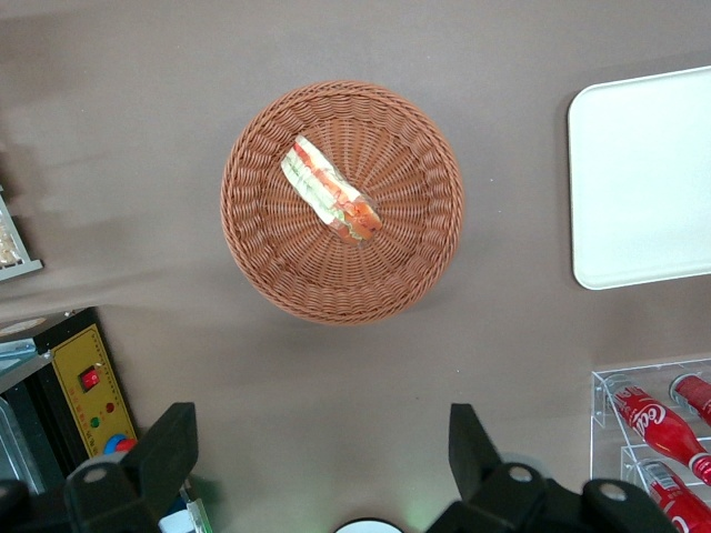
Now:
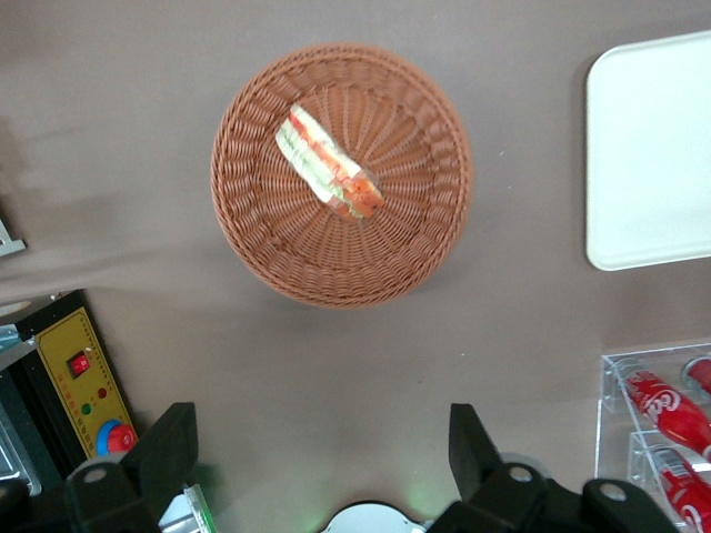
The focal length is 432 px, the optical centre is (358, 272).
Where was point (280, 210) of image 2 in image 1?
[284, 232]
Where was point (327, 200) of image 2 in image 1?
[329, 222]
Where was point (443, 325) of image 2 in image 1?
[439, 343]
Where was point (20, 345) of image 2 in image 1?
[36, 359]
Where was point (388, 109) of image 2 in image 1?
[385, 139]
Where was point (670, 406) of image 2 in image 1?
[656, 420]
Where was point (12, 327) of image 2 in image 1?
[30, 341]
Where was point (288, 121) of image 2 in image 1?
[293, 150]
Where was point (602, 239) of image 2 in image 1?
[588, 260]
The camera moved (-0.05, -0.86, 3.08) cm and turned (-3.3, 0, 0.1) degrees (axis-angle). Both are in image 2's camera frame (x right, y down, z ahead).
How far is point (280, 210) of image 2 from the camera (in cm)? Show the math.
Same point in image 1: (284, 232)
Lens distortion: small
Corrected for the turn = (284, 232) rotated by (3.3, 0, -0.1) degrees = (283, 207)
Disparity in x = 283 − 280 = 3 px, too small to triangulate
Depth ≈ 53.9 cm
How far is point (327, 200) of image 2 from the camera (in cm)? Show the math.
Same point in image 1: (329, 222)
Lens distortion: small
Corrected for the turn = (329, 222) rotated by (3.3, 0, -0.1) degrees = (329, 197)
Disparity in y = 197 − 200 = -3 px, too small to triangulate
Depth ≈ 42.3 cm
